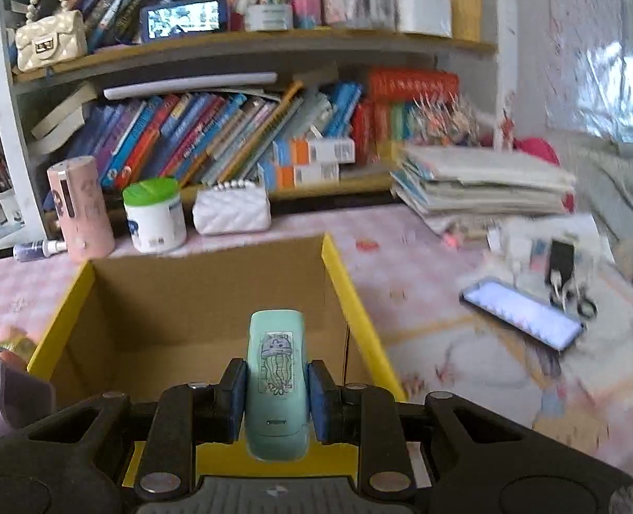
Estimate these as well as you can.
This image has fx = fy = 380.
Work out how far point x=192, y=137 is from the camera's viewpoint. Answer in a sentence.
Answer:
The distance between the lens and point x=192, y=137 is 68.6 cm.
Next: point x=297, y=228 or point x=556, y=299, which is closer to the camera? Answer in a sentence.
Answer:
Looking at point x=297, y=228 and point x=556, y=299, what sits nearer the lens is point x=556, y=299.
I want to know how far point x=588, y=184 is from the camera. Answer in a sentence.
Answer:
The camera is separated from point x=588, y=184 by 93.8 cm.
